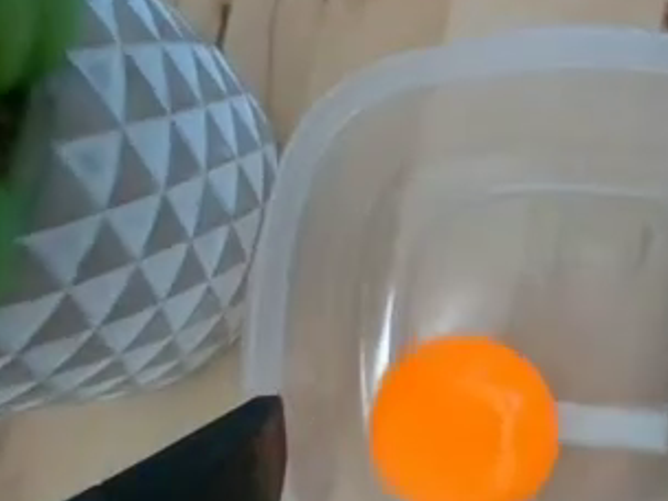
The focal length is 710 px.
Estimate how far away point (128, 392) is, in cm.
21.5
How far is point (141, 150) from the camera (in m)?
0.148
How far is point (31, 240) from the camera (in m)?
0.126
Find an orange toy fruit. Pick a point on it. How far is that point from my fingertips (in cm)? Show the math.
Where the fingertips would meet: pixel (490, 423), depth ≈ 11.0 cm
Orange toy fruit: pixel (464, 422), depth ≈ 18.3 cm
Forward = object depth − fingertip depth = 18.3 − 11.0 = 7.3 cm
Right of the fingertips ≈ 0.0 cm
Down from the fingertips ≈ 1.3 cm
Distance = √(forward² + right² + down²) = √(7.3² + 0.0² + 1.3²) = 7.4 cm
